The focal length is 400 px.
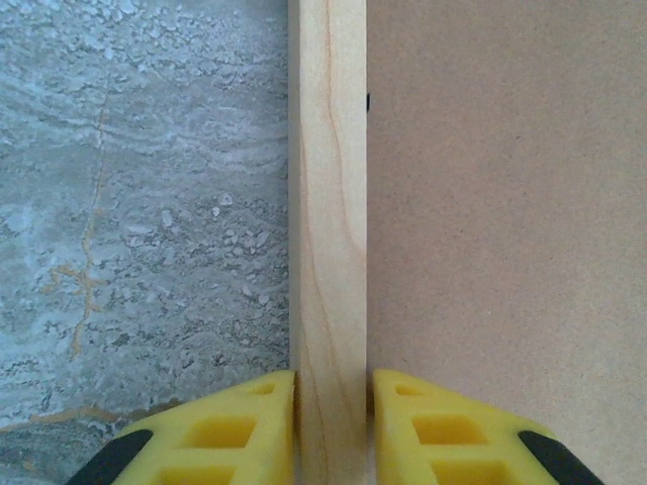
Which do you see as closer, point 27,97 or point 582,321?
point 27,97

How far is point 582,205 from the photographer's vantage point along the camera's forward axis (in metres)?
0.117

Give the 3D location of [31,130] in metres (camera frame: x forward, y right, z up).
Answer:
(0.083, -0.062, 0.024)

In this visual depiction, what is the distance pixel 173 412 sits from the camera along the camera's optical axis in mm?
69

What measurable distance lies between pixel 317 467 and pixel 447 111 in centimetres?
9.3

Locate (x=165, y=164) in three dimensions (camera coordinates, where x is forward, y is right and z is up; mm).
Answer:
(90, -37, 18)

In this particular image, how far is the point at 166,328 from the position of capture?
3.59 inches

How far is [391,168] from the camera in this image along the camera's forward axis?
0.103 m

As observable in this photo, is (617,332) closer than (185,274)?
No

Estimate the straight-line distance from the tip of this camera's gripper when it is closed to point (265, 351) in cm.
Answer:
1.9

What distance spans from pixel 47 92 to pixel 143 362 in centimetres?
6.2

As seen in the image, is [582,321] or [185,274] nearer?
[185,274]

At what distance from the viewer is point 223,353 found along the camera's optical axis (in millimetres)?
95

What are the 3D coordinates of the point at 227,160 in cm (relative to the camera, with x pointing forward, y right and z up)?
(9.4, -2.4, 2.0)

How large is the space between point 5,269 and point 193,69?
59 mm

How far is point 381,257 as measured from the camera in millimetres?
102

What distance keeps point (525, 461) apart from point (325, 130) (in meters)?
0.068

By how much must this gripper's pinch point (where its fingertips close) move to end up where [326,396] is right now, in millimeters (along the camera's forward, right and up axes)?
(-8, -2, 2)

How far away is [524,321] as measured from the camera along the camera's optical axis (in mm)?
114

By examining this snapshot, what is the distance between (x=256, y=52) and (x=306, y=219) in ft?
0.144

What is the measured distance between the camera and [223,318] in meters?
0.095

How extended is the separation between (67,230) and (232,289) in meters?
0.038

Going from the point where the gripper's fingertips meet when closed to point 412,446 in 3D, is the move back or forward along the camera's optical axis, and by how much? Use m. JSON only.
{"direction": "back", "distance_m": 0.034}

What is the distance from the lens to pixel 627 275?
0.400ft

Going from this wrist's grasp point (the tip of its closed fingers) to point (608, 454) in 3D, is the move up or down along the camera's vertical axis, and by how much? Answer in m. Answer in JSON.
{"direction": "down", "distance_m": 0.030}
